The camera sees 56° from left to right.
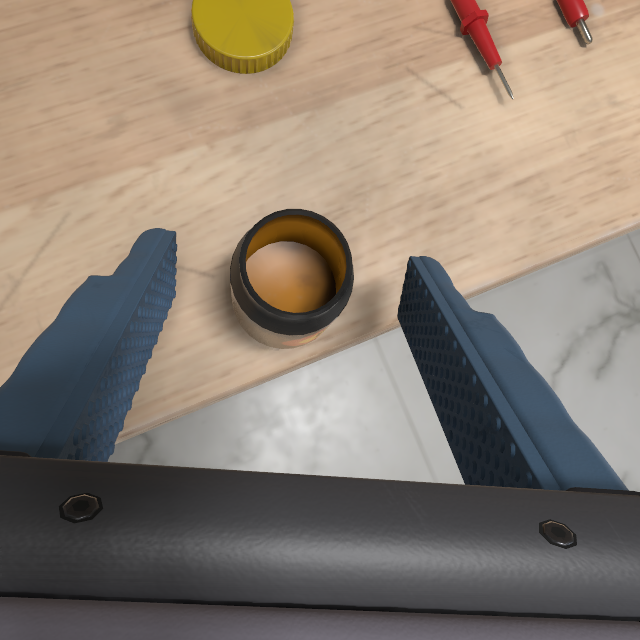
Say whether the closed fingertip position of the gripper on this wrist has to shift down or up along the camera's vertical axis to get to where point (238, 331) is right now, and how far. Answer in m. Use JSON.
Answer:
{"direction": "down", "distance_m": 0.020}

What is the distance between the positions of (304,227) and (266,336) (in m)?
0.042

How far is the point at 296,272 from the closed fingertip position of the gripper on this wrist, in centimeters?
2.8

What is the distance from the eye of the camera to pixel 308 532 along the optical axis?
70 mm

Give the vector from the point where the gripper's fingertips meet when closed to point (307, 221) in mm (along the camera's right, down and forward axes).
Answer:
(6, -18, -6)

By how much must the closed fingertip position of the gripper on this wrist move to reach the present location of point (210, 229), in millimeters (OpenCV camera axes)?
(-37, -23, 45)

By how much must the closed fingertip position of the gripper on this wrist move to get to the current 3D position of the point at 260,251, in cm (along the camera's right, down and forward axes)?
(-1.3, -1.1, 2.6)

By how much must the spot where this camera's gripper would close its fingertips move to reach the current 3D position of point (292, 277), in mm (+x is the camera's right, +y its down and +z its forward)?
(-1, -1, 27)

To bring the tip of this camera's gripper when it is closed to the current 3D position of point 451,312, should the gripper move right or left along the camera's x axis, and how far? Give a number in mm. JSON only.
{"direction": "right", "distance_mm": 46}

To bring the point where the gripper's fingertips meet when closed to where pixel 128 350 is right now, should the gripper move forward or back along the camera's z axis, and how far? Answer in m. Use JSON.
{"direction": "back", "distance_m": 0.069}

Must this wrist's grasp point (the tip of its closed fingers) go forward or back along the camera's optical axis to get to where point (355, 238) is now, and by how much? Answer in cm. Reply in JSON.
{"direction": "forward", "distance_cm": 5.3}

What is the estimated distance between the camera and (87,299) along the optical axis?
5.57 inches

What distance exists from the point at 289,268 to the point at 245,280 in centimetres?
4.8

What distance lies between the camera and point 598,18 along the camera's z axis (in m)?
0.295

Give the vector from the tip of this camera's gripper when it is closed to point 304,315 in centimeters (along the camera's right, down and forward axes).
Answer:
(0.5, 1.4, -1.7)

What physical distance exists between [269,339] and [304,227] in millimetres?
44

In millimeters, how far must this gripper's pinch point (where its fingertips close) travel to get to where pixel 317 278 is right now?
29

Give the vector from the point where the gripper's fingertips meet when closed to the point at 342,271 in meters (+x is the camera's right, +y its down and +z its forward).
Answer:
(0.018, -0.001, -0.004)

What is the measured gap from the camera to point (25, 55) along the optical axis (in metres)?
0.255

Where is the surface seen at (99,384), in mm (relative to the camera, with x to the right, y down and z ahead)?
(-42, 12, 114)
